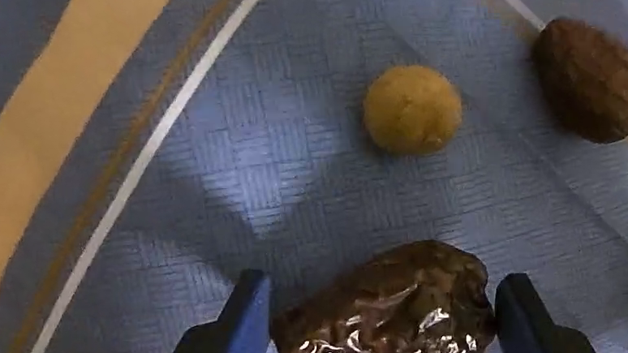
Q1. The small round yellow fruit at <412, 111> — how wide is it in reality? Use a full sentence.
A1. Edge to edge, the small round yellow fruit at <412, 111> spans 1.1 in.

Q2. Straight-line distance, the brown fruit at <591, 81> to the dark wrinkled fruit at <382, 336>? Use a full sentence.
A2. The actual distance between the brown fruit at <591, 81> and the dark wrinkled fruit at <382, 336> is close to 3.9 in.

Q3. Tell me the distance from the camera to the dark wrinkled fruit at <382, 336>. Use a full sentence.
A3. The depth of the dark wrinkled fruit at <382, 336> is 4.2 in.

